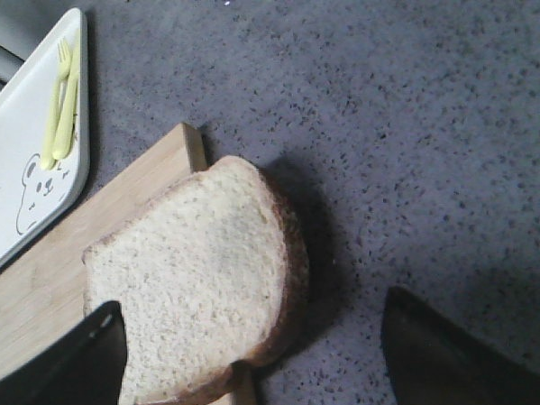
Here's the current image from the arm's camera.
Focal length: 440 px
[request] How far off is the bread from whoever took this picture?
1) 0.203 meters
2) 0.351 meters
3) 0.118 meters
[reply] 1)
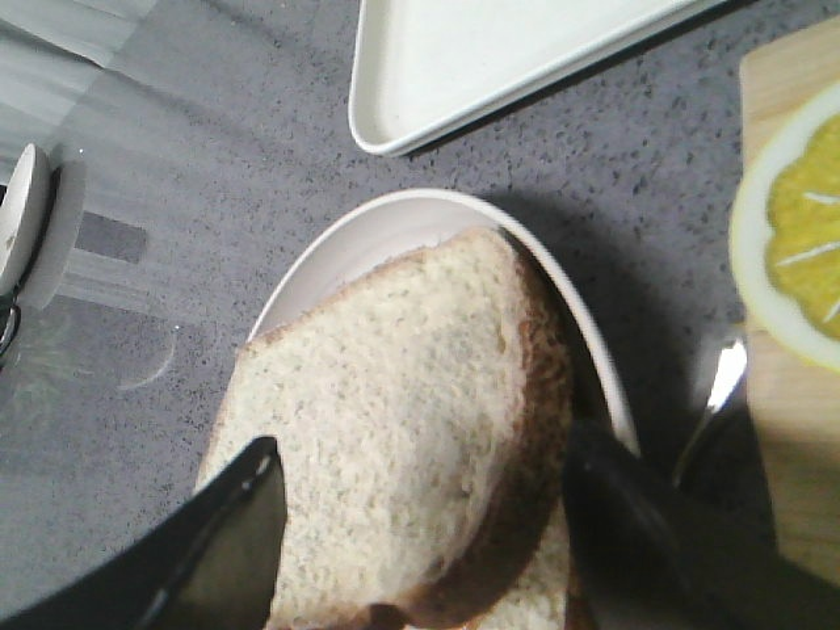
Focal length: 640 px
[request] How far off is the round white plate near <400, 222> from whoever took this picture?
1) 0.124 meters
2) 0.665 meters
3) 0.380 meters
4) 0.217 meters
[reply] 4)
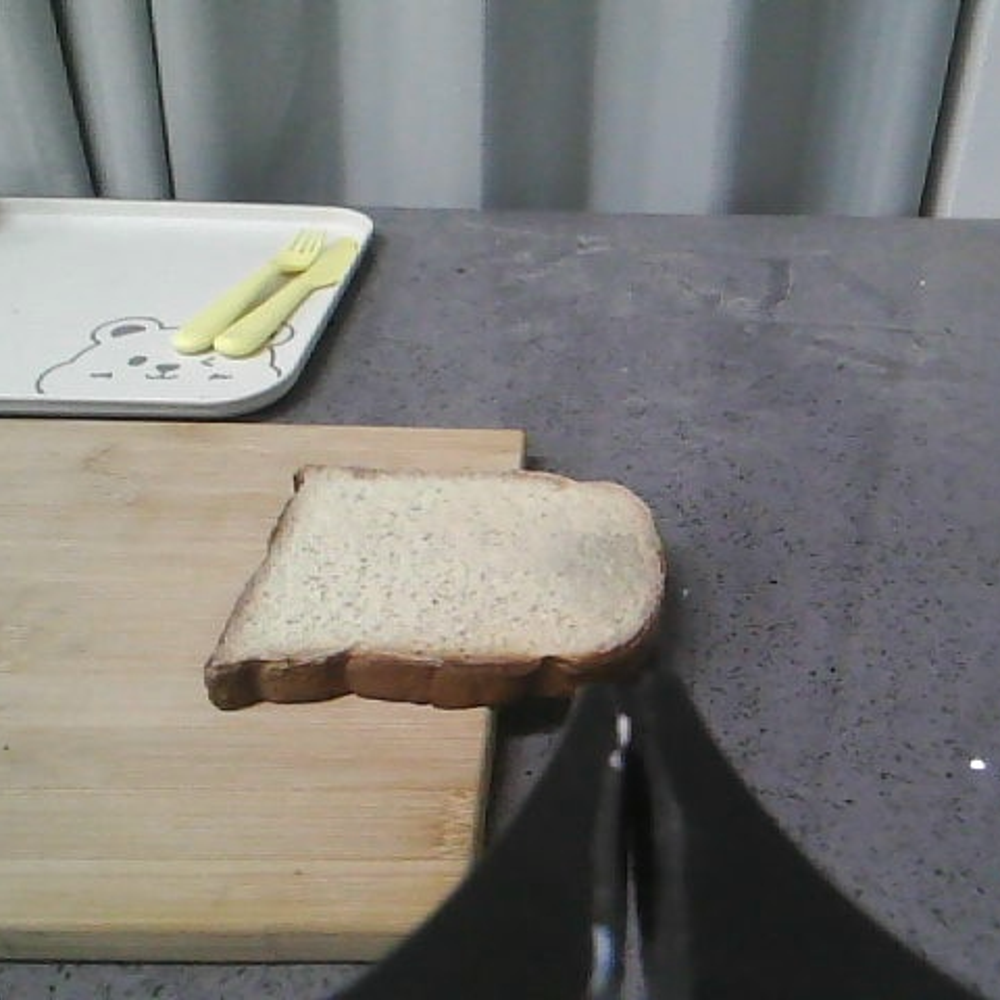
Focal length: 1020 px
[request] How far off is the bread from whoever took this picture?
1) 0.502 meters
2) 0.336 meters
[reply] 2)
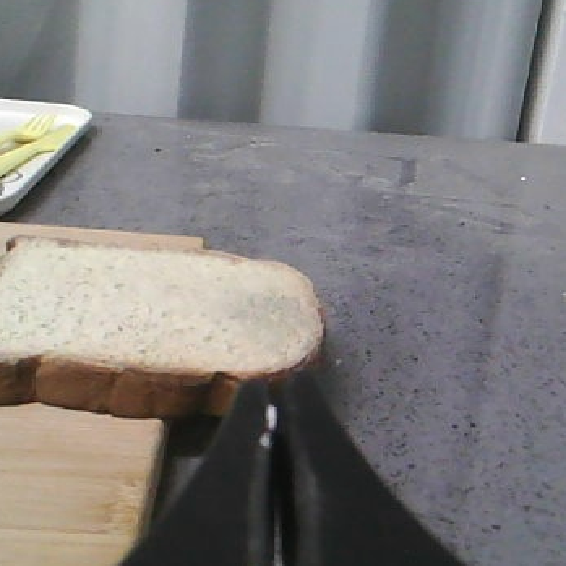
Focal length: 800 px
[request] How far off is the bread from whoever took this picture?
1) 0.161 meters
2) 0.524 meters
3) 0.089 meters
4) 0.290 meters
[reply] 4)
